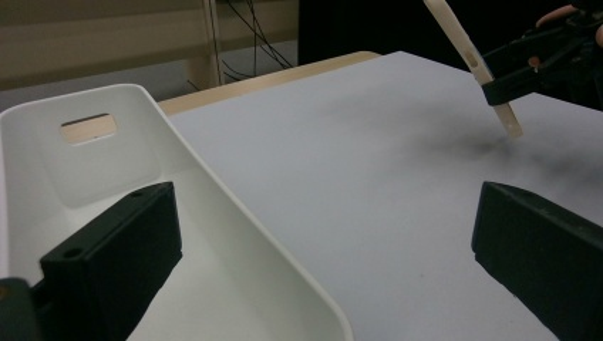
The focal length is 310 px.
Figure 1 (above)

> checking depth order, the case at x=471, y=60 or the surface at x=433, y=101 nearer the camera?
The case at x=471, y=60
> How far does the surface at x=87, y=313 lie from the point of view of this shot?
5.7 cm
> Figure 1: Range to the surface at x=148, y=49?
147.4 cm
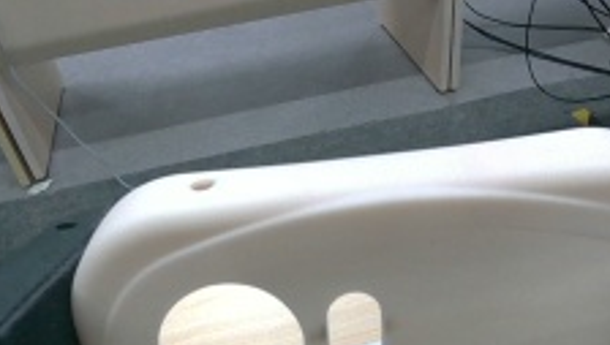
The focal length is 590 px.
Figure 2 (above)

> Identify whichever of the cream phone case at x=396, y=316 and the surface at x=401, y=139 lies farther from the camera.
The surface at x=401, y=139
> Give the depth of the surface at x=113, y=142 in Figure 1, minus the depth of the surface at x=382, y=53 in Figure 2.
-172.5 cm
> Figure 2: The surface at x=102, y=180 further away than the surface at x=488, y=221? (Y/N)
Y
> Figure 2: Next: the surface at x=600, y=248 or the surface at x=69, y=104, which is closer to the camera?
The surface at x=600, y=248
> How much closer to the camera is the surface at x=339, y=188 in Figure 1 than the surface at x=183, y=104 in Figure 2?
154.5 cm
